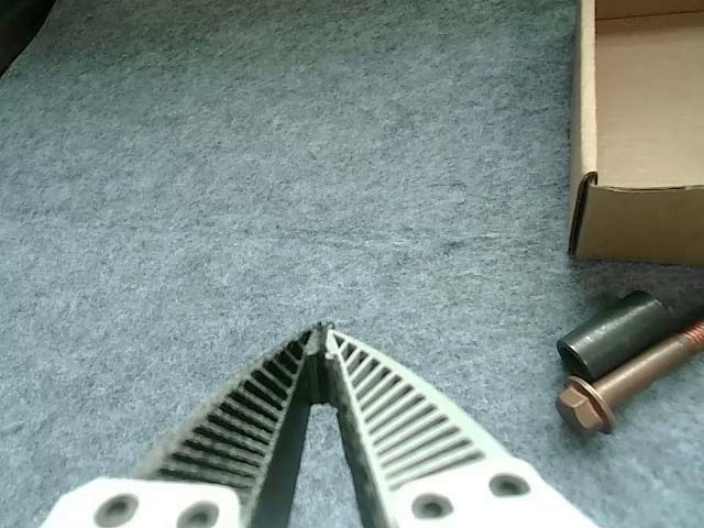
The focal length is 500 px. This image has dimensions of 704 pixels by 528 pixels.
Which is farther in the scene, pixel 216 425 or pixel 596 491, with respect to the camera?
pixel 596 491

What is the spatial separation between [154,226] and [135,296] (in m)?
0.046

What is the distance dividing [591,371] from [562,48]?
0.604ft

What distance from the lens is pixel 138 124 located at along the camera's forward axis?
34.2cm

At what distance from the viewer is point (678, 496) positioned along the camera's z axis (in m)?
0.151

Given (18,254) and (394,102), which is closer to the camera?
(394,102)

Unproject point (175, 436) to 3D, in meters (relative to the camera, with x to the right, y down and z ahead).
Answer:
(-0.031, 0.031, 0.089)

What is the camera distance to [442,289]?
8.28 inches

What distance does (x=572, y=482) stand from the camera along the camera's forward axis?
0.161 meters

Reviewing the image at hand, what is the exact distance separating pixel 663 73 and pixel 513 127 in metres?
0.072

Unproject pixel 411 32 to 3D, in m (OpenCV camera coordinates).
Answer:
(0.038, -0.144, 0.310)

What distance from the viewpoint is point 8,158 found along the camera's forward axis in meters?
0.366

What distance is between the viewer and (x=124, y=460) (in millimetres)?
210

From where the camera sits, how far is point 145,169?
0.312 meters

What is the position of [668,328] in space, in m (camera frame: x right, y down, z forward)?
(0.106, 0.022, 0.166)

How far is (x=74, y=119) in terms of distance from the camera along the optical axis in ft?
1.210

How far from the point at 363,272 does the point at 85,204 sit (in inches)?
7.71

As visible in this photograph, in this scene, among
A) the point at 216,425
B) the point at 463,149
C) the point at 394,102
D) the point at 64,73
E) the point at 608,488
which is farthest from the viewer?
the point at 64,73

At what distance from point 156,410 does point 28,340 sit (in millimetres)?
99

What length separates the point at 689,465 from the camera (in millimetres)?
154

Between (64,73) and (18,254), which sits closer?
(18,254)

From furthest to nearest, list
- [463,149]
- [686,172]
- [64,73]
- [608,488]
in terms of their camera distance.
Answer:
[64,73] > [463,149] > [686,172] > [608,488]
